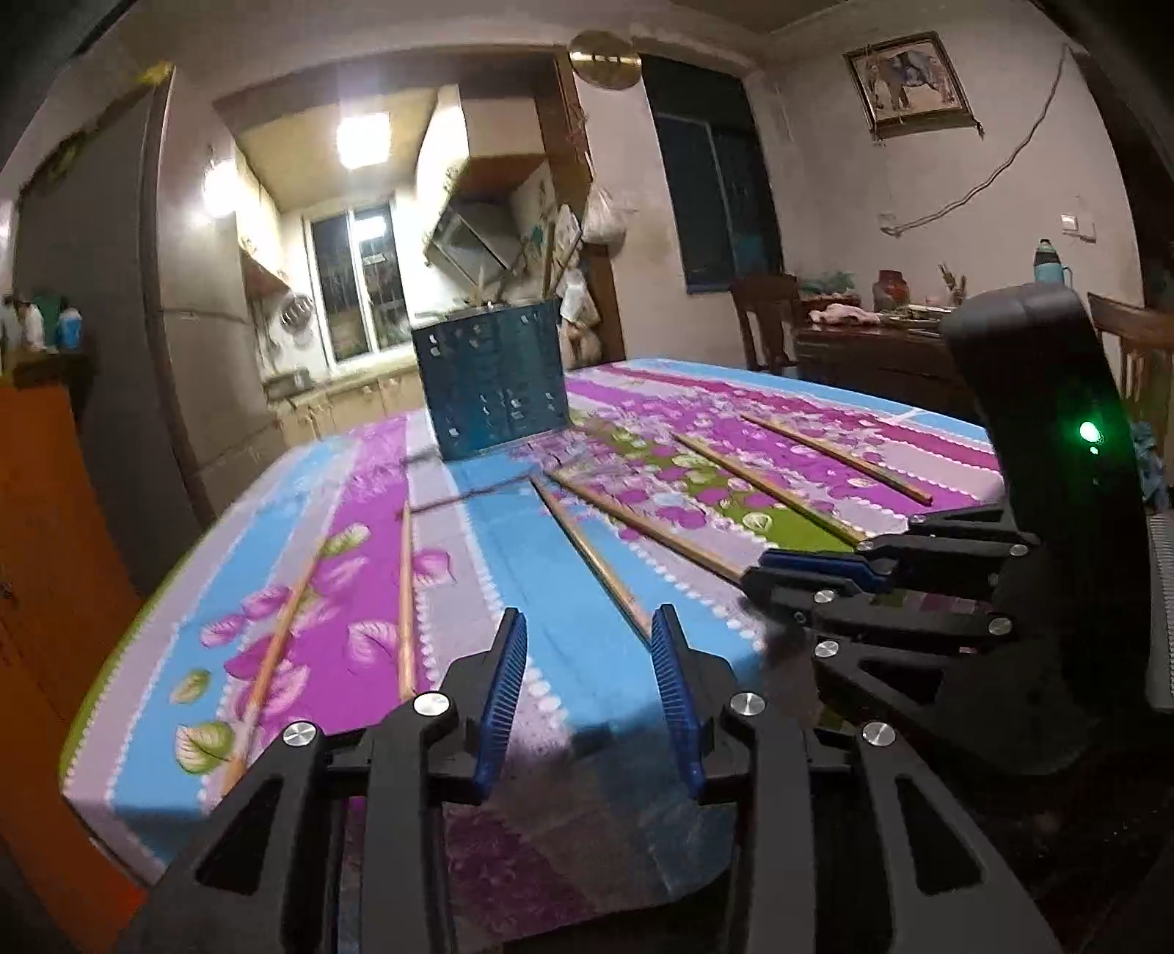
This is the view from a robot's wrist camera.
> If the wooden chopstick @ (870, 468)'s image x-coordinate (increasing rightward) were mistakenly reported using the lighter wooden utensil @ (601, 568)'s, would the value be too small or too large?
Too small
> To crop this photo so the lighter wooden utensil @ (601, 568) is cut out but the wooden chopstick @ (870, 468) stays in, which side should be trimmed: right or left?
Left
